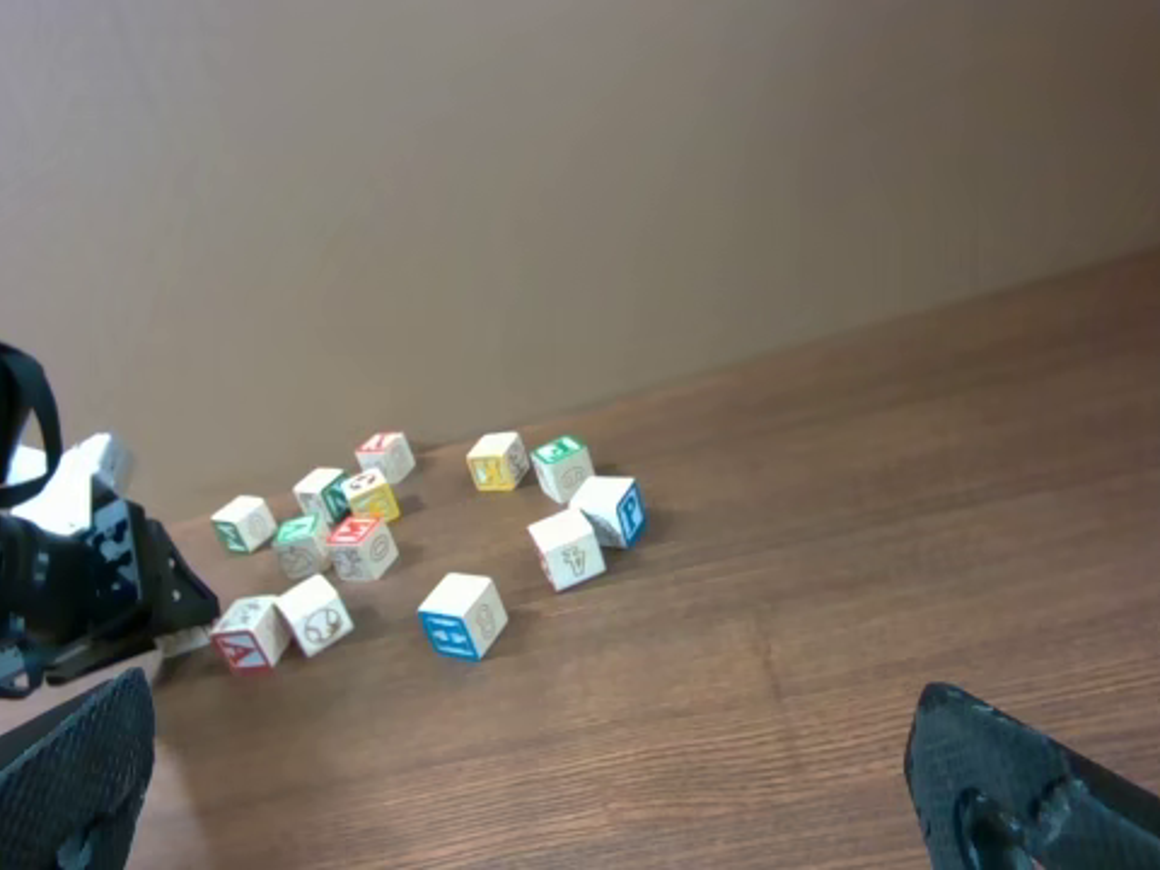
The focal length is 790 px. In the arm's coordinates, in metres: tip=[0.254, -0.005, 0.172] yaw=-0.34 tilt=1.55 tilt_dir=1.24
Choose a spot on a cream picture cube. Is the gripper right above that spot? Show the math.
Cream picture cube: at (564, 532)
Where the gripper would land: below the picture
Error right in the picture ≈ -0.030 m
Error up in the picture ≈ 0.288 m
Picture right, in the arm's axes = (cos(yaw), sin(yaw)) = (cos(-0.34), sin(-0.34)) = (0.943, -0.333)
Picture up, in the arm's axes = (-sin(yaw), cos(yaw)) = (0.333, 0.943)
Move = error right · picture right + error up · picture up = -0.030 · (0.943, -0.333) + 0.288 · (0.333, 0.943) = (0.068, 0.282) m
Goal = tip + move = (0.254, -0.005) + (0.068, 0.282) = (0.322, 0.277) m
Distance to move = √(0.068² + 0.282²) = 0.290 m
Lined up (within 0.02 m)? 0.290 ≥ 0.02, so no
